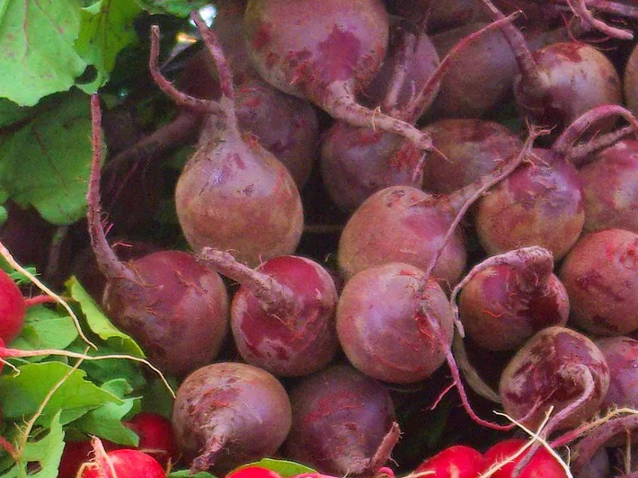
The 3D distance between the beet located at column 229, row 416 and the point at column 350, row 68 comes to 6.0 inches.
Between the beet located at column 229, row 416 and the point at column 74, row 67, the one that lies farther from the camera is the point at column 74, row 67.
Along the camera's viewing axis, the point at column 358, row 42 is 24.3 inches out.
The distance from the camera to the point at column 230, row 225 comes out to 23.9 inches.
In camera coordinates, the point at column 350, row 68 has a depth of 24.3 inches.
